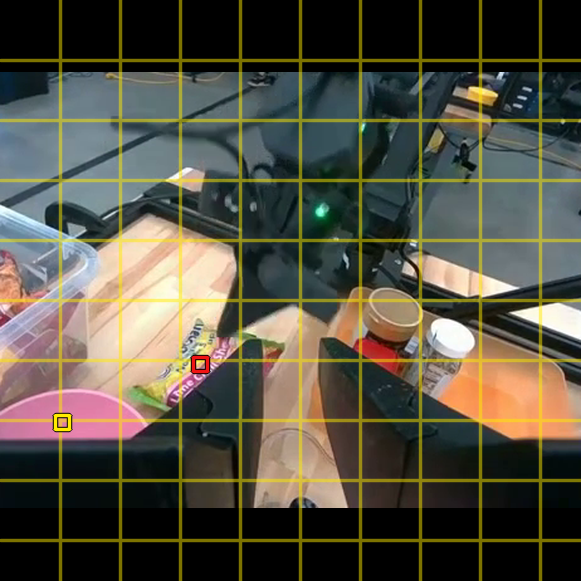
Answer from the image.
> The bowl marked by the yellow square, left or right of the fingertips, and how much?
left: 0.18m
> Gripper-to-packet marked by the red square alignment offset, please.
left: 0.08m; down: 0.18m
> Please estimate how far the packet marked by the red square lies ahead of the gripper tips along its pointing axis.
~0.29m
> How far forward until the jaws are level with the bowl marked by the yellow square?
~0.19m
